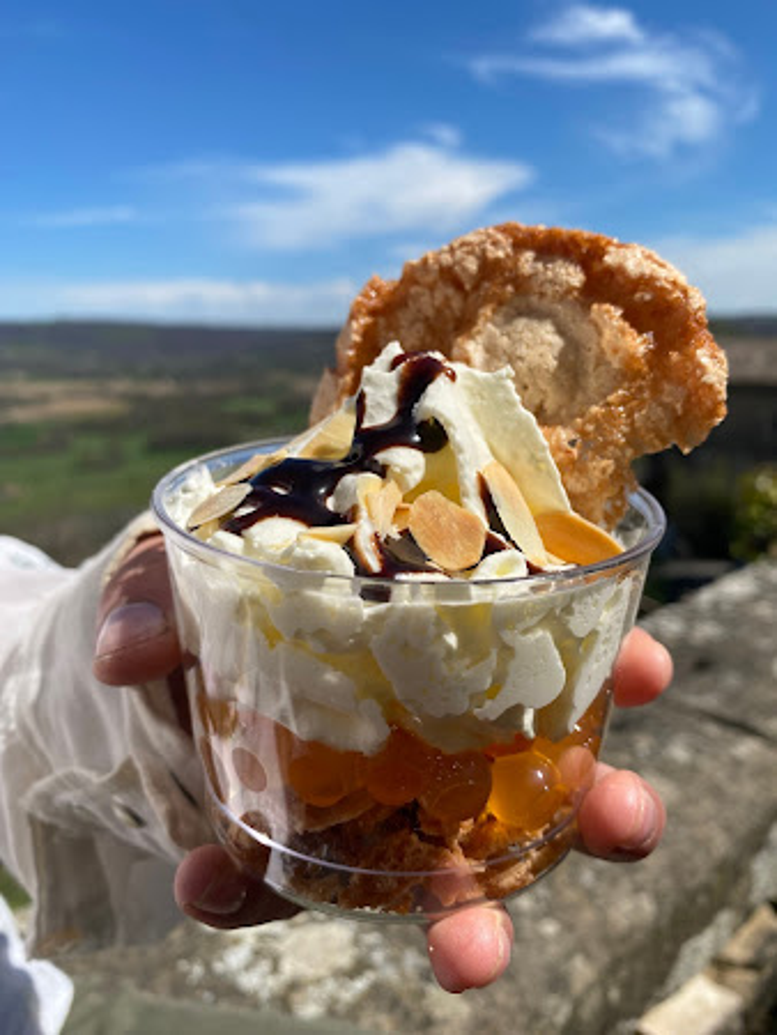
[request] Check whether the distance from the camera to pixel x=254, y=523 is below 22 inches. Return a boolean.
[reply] true
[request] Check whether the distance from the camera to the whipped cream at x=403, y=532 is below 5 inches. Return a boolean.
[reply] false
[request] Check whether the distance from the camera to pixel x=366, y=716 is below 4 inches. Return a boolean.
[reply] false
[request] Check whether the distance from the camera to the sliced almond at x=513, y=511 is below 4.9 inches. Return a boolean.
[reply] false
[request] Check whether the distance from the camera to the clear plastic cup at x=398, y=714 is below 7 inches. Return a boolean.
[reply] false
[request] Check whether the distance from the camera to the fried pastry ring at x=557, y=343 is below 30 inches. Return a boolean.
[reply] true
